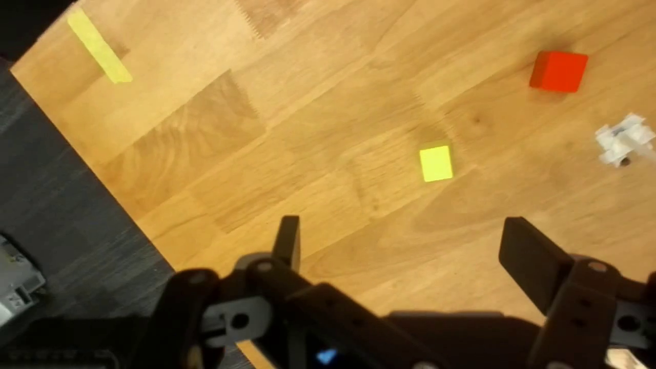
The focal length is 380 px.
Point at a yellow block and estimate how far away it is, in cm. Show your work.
Position in the image: (436, 155)
Edge pixels: (433, 147), (439, 180)
Apparent size = √((439 − 433)² + (180 − 147)²) = 34 px
Real size ≈ 3.4 cm
Depth = focal length × real size ÷ apparent size = 380 × 3.4 ÷ 34 = 38.0 cm
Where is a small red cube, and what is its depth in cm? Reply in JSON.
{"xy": [559, 68], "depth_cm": 33.1}
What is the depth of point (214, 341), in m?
0.108
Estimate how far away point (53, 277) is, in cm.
156.6
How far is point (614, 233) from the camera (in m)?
0.401
